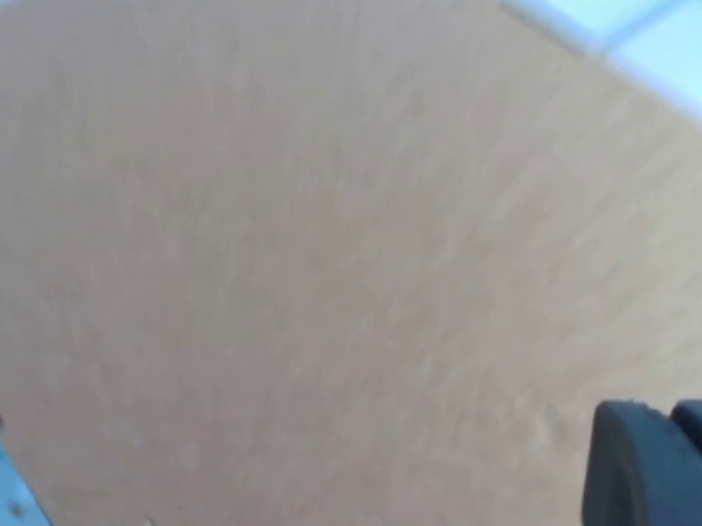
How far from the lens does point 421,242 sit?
32.3cm

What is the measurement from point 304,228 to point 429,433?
0.319ft

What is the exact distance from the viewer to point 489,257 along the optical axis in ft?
1.047

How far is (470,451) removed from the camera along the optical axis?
272 mm

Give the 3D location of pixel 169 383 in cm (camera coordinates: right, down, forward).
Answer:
(-6.3, 4.2, 28.9)

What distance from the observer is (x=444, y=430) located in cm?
27.7

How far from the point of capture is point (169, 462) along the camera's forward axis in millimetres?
271

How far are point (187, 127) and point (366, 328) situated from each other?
5.06 inches

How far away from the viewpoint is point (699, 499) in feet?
0.290

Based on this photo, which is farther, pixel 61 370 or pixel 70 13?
pixel 70 13

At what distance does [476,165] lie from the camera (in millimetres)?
348

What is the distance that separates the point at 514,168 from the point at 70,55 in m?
0.215

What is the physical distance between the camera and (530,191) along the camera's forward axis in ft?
1.117

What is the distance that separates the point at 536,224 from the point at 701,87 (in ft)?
1.772

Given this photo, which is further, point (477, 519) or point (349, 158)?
point (349, 158)

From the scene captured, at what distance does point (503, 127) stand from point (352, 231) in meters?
0.088

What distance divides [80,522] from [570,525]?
6.02 inches

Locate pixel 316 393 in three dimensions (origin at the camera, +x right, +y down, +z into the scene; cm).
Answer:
(-1.2, 4.5, 28.6)

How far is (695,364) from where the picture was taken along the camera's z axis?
290 mm

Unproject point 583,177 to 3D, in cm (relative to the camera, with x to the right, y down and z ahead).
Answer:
(9.5, -3.5, 34.5)
